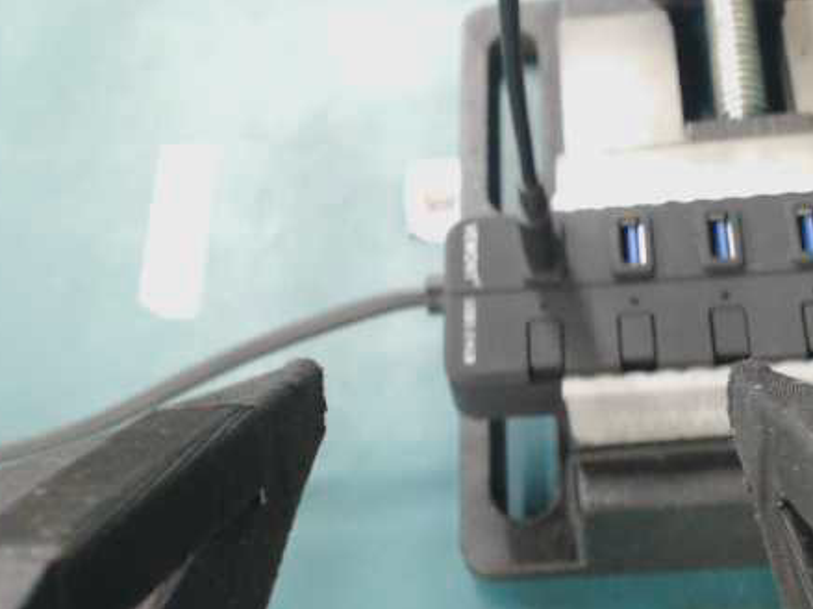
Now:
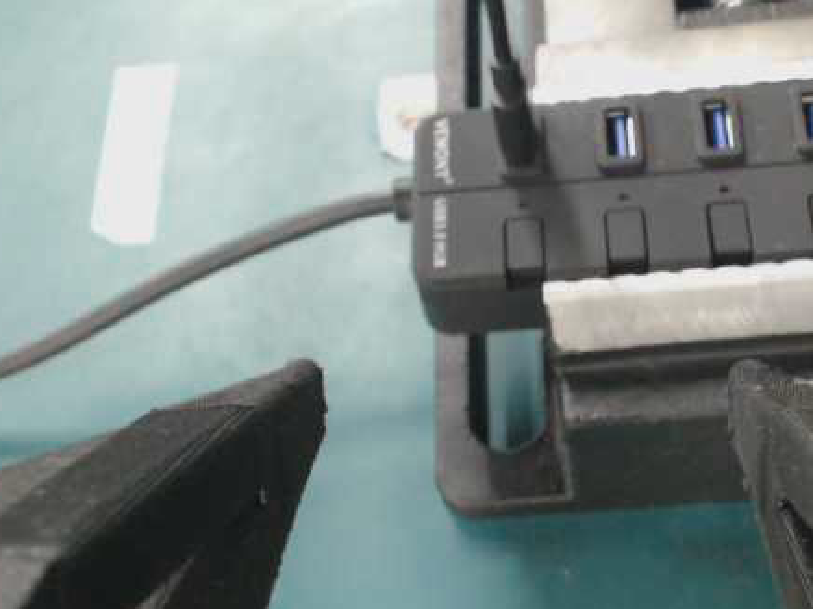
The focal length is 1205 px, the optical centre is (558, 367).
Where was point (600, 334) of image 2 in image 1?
[614, 426]
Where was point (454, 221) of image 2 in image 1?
[482, 321]
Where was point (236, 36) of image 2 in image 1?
[272, 118]
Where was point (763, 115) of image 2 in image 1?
[761, 227]
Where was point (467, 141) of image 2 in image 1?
[494, 246]
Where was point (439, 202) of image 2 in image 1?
[469, 303]
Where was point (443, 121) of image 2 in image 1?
[472, 225]
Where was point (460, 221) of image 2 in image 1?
[487, 322]
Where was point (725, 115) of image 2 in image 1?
[727, 226]
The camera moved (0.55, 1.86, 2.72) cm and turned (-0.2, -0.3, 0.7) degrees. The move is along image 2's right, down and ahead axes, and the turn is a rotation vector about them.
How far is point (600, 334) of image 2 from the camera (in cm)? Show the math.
Same point in image 1: (614, 426)
Lens distortion: small
With the camera's turn undone = (614, 426) rotated by (0.2, 0.3, -0.7) degrees = (621, 421)
Disparity in y = 421 − 334 = 87 px
Pixels from centre = 421 − 367 = 54 px
Depth = (focal length × move down − pixels from centre × move ahead) / disparity = (1205 × 1.86 − 54 × 2.72) / 87 = (2241.3 − 146.88) / 87 = 2094.42 / 87 = 24.1 cm
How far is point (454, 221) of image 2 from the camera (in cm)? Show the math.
Same point in image 1: (482, 321)
Lens distortion: small
With the camera's turn undone = (482, 321) rotated by (0.2, 0.3, -0.7) degrees = (488, 318)
Disparity in y = 318 − 221 = 97 px
Pixels from centre = 318 − 367 = -49 px
Depth = (focal length × move down − pixels from centre × move ahead) / disparity = (1205 × 1.86 − (-49) × 2.72) / 97 = (2241.3 − (-133.28)) / 97 = 2374.58 / 97 = 24.5 cm
